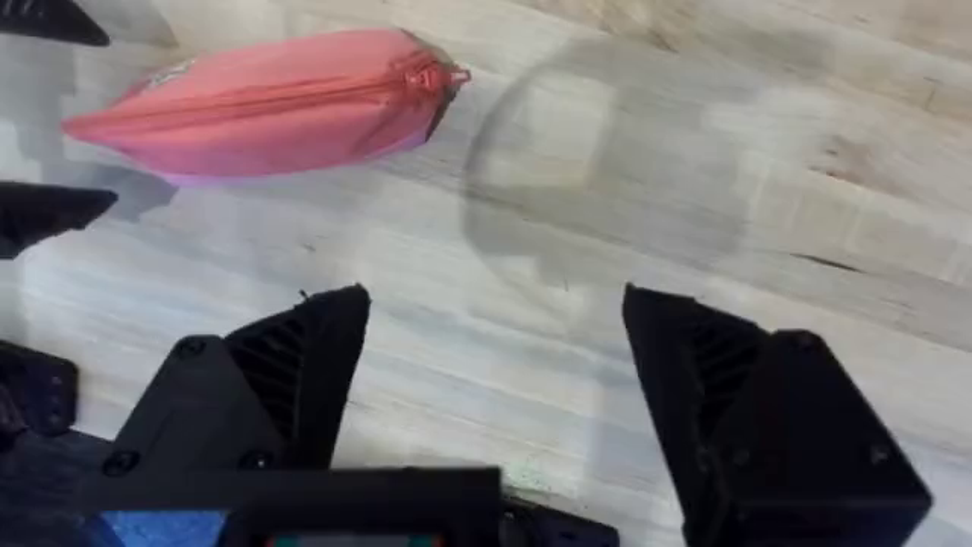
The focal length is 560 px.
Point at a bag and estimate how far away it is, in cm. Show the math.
Pixel: (260, 104)
Edge pixels: (86, 141), (468, 75)
Size in the image = √((468 - 86)² + (141 - 75)²) = 388 px
Physical size ≈ 23.9 cm
Distance = focal length × physical size / size in the image = 560 × 23.9 / 388 = 34.5 cm
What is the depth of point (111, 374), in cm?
48.8
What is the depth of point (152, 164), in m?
0.351
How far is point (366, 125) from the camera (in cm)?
31.8
